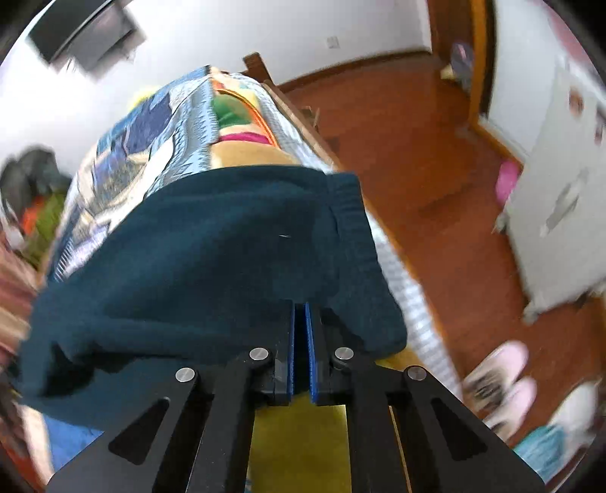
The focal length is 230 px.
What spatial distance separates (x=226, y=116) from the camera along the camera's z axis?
290mm

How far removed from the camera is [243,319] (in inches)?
4.42

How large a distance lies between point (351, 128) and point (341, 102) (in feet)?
0.954

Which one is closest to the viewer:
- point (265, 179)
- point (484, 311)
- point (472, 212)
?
point (265, 179)

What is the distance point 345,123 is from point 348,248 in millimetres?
1162

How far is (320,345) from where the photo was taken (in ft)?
0.272

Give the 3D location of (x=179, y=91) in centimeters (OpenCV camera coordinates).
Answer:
(-32.0, -43.9, 47.6)

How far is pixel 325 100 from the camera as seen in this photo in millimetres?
1214

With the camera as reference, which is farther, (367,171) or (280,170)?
(367,171)

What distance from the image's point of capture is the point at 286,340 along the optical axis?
8.7 centimetres

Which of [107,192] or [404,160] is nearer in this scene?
[107,192]

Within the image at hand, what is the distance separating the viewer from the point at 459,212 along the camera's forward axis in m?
0.696

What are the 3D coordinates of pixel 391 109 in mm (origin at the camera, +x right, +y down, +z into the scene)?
(512, -765, 1017)

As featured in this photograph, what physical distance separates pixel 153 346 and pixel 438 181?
98.3 cm

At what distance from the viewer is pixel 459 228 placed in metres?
0.678

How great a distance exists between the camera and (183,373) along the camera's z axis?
2.51 inches

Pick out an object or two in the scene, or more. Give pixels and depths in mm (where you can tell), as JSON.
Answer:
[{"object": "wooden floor", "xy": [416, 151], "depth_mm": 858}, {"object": "white cabinet", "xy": [567, 208]}, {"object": "pants", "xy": [212, 265], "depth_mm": 118}]

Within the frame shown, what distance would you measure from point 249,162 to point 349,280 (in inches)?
5.78
